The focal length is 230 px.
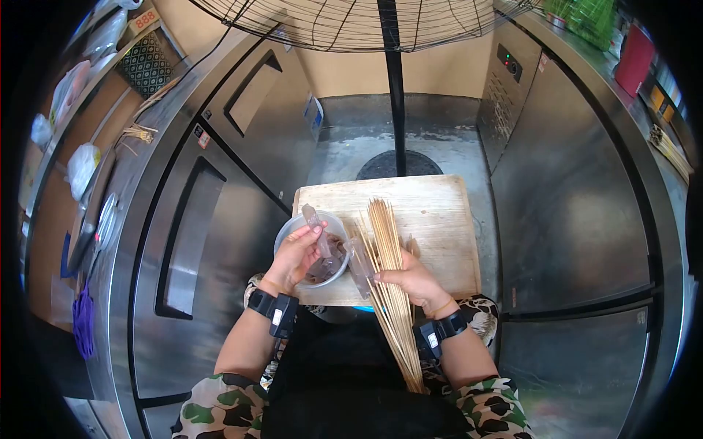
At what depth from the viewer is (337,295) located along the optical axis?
1.729ft

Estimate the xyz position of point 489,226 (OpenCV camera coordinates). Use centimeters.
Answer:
(59.3, 0.7, 92.4)

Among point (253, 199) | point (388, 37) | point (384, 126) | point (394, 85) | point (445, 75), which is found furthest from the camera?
point (384, 126)

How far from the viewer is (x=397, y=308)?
370 millimetres

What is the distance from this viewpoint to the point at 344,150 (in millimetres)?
1184

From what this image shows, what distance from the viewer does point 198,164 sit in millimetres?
355

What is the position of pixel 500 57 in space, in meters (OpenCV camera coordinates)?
(0.528, -0.634, 0.547)

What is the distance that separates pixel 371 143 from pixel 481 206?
652 mm

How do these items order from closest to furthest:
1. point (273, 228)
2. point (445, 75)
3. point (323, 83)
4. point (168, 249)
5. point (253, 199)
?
point (168, 249) → point (253, 199) → point (273, 228) → point (445, 75) → point (323, 83)

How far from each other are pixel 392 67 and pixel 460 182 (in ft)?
1.19

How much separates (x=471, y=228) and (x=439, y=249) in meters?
0.11

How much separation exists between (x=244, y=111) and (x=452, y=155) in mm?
999

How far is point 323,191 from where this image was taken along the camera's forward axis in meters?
0.64

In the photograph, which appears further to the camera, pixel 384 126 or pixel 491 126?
pixel 384 126

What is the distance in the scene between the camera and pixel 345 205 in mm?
612

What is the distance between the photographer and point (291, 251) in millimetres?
369

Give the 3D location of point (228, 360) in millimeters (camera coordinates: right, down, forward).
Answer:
(-200, 205, 250)

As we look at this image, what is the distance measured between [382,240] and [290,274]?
171 millimetres

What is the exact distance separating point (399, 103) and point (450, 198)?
0.30 meters

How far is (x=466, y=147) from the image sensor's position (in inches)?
43.13

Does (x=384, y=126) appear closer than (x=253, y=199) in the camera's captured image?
No

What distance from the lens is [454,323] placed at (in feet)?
1.02

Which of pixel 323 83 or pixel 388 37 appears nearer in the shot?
pixel 388 37
